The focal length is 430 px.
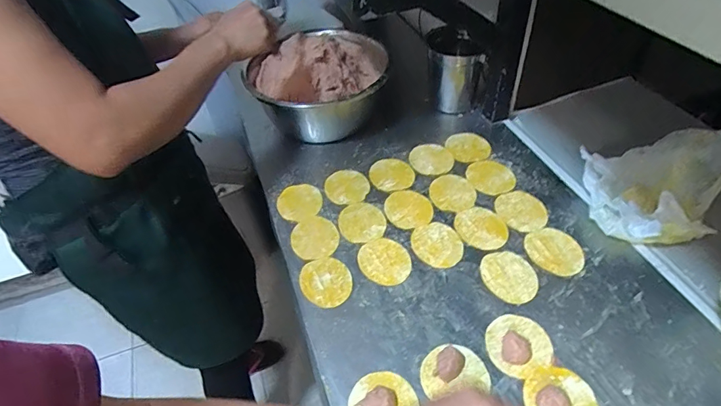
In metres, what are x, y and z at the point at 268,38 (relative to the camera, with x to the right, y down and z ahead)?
(-0.138, -0.248, 0.655)

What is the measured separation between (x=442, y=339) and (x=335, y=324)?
0.143m

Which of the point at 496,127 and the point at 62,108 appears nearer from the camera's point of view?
the point at 62,108

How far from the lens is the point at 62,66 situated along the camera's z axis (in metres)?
0.469

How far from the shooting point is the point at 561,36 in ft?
2.583

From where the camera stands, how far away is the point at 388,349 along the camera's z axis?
21.86 inches

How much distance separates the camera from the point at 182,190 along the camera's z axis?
2.384 ft

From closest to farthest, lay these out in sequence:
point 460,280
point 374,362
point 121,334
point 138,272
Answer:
point 374,362, point 460,280, point 138,272, point 121,334

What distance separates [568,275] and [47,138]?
0.668 metres

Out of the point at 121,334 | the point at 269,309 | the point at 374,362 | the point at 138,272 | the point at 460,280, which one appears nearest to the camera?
the point at 374,362

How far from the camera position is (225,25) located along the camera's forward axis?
0.658m

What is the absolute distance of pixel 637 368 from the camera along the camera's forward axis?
515mm

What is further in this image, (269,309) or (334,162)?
(269,309)

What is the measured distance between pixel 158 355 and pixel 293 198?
1.349 ft

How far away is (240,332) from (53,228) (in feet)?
1.232

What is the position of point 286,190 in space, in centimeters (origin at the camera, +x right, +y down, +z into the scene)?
(-12.8, -2.1, 75.4)

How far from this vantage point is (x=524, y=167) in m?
0.760

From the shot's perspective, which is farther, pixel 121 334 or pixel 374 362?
pixel 121 334

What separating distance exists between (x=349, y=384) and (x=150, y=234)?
38.5cm

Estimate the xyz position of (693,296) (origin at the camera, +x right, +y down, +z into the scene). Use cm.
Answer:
(44.0, 12.4, 57.4)

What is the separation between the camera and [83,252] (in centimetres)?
66.2

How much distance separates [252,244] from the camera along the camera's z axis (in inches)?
59.07

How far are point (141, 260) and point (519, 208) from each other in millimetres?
602
